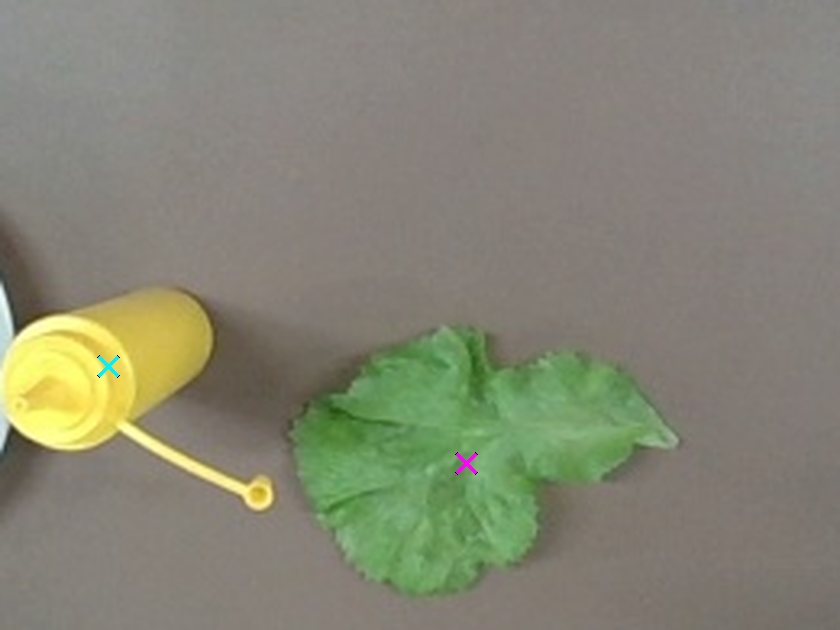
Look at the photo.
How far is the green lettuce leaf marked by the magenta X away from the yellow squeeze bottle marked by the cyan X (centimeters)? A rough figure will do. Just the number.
19
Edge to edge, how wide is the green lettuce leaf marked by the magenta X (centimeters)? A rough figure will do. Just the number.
14
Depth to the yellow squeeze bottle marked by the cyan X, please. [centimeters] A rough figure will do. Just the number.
43
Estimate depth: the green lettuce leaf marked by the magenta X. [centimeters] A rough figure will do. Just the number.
56
